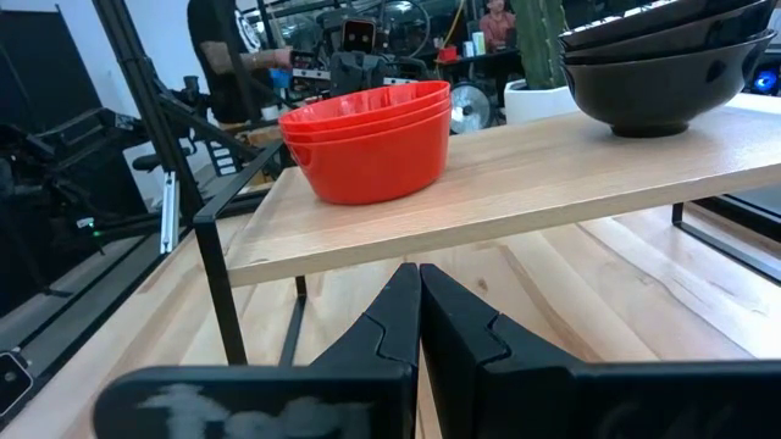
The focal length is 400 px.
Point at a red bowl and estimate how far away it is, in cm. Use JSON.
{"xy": [372, 168], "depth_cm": 24.2}
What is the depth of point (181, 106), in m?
0.67
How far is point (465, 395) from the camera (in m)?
0.07
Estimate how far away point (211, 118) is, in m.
1.99
